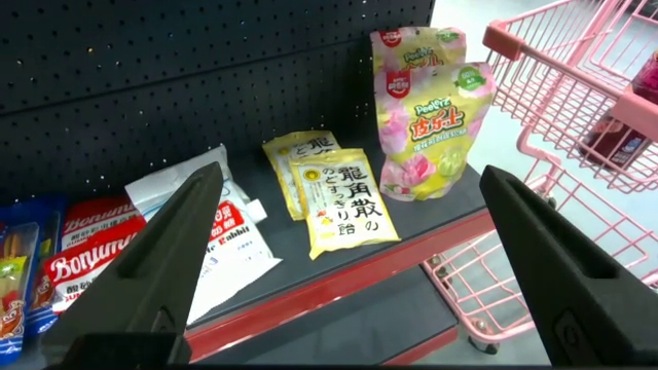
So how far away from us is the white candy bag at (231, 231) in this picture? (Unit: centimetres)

45.5 cm

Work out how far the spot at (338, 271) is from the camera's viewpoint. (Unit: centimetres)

46.8 cm

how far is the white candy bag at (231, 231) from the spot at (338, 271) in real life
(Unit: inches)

6.1 in

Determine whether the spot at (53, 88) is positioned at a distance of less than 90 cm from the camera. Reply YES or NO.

YES

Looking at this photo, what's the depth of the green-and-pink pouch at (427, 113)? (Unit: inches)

18.1 in

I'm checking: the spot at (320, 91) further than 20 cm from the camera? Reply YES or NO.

YES

